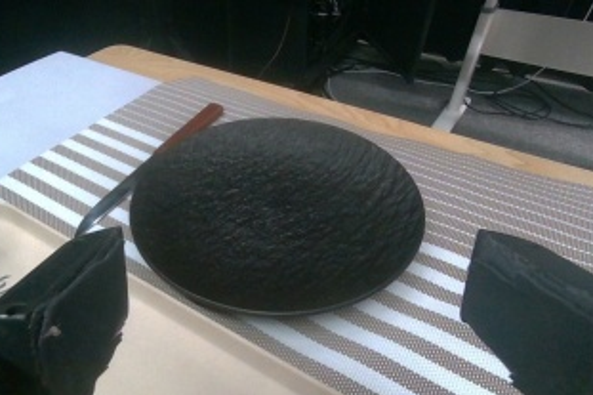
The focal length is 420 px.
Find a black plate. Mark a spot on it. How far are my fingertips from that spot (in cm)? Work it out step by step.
Where the fingertips would meet: at (285, 252), depth ≈ 11.2 cm
Black plate: at (277, 210), depth ≈ 31.1 cm
Ahead = object depth - fingertip depth = 31.1 - 11.2 = 19.9 cm
Right of the fingertips ≈ 0.9 cm
Down from the fingertips ≈ -2.0 cm
Distance = √(ahead² + right² + down²) = √(19.9² + 0.9² + (-2.0)²) = 20.0 cm
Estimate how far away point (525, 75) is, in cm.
177.1
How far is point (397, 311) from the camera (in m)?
0.256
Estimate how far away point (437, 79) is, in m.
1.854
